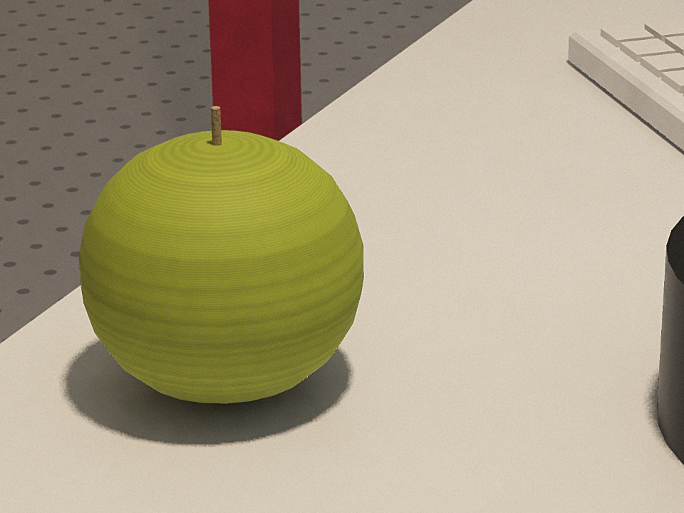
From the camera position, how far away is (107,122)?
2.90 meters

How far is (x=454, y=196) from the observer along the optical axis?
67.0 cm

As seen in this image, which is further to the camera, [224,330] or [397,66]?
[397,66]

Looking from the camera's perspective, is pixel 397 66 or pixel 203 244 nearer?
pixel 203 244

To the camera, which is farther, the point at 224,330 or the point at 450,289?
the point at 450,289

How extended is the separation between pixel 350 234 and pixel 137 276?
0.06m

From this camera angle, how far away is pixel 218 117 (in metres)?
0.52

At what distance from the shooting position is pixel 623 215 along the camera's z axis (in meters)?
0.65

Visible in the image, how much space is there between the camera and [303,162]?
52.1 centimetres

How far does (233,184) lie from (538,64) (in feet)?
1.04

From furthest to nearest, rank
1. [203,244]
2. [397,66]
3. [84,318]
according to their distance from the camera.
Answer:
[397,66]
[84,318]
[203,244]

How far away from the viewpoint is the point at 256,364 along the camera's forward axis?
1.661 feet

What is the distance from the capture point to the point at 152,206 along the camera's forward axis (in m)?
0.50

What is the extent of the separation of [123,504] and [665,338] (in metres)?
0.15

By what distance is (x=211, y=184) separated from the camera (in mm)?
503

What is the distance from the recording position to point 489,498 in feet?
1.61

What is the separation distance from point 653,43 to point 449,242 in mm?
174

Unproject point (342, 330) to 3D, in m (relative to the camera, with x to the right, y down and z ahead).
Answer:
(0.000, 0.020, 0.522)

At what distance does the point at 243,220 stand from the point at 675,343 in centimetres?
11.4

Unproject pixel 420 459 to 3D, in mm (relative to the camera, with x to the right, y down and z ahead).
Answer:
(20, 52, 508)

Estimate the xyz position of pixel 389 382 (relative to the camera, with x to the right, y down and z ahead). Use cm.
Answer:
(1.3, 3.5, 54.7)

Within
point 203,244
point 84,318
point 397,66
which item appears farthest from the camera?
point 397,66
